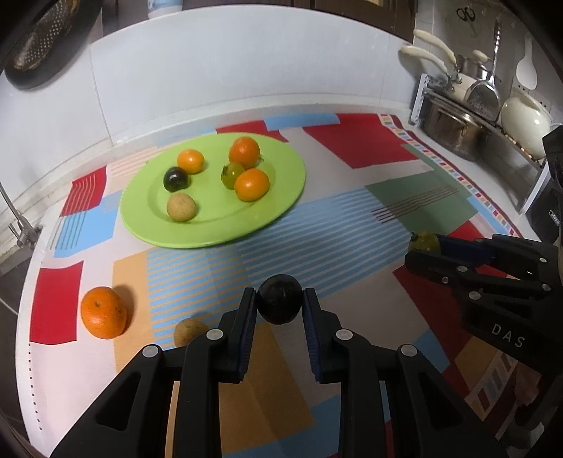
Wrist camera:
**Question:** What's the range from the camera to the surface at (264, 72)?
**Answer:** 29 cm.

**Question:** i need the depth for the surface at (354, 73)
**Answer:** 34 cm.

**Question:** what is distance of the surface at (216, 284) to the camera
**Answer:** 16 cm.

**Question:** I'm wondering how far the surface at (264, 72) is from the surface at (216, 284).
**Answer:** 35 cm.

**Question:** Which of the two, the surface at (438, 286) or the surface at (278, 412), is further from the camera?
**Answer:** The surface at (438, 286).

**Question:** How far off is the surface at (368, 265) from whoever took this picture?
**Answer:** 17 cm.

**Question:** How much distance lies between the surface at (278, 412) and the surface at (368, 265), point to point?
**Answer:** 13 cm.

